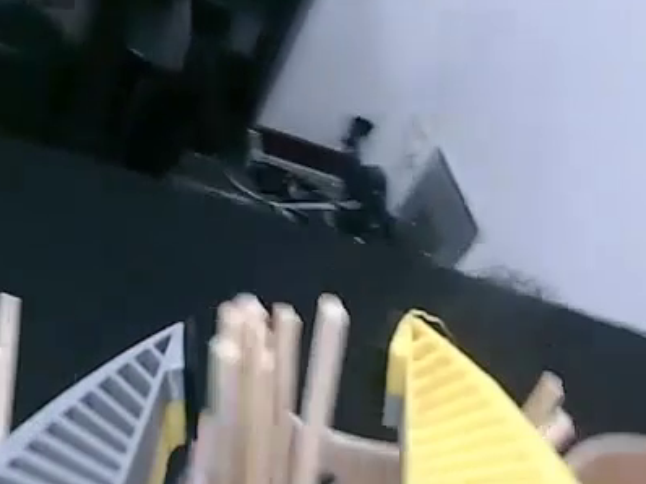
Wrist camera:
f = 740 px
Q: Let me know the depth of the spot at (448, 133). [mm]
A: 1709
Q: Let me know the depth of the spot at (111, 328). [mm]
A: 375
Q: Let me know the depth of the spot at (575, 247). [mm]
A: 1254
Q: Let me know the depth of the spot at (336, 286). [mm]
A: 493
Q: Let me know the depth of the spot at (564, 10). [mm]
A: 1411
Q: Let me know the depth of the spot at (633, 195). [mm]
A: 1163
